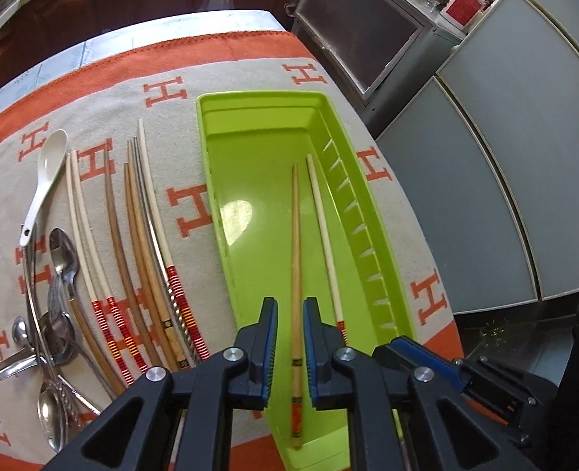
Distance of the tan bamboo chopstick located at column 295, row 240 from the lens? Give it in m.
0.206 m
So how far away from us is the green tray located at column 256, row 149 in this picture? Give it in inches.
8.8 in
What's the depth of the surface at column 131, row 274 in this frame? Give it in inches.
6.5 in
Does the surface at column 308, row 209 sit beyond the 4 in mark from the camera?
yes
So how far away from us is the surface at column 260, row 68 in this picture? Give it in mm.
264 mm
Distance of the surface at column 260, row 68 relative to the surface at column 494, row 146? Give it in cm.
46.3 cm
